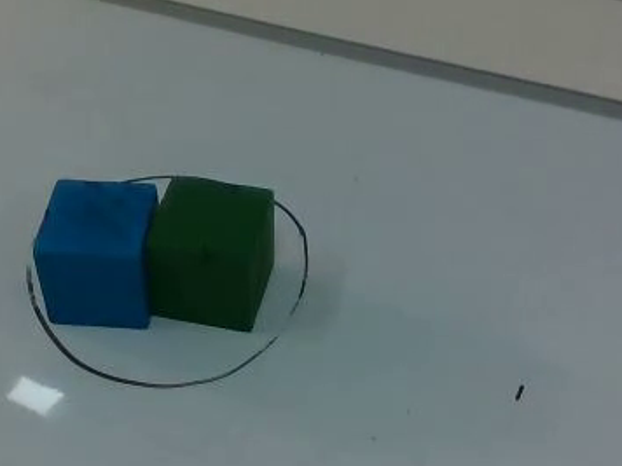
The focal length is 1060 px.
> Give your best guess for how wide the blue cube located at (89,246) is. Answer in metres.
0.049
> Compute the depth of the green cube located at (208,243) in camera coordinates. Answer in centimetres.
46.6
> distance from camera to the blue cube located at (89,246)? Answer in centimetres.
47.0
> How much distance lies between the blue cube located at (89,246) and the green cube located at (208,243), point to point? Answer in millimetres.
53
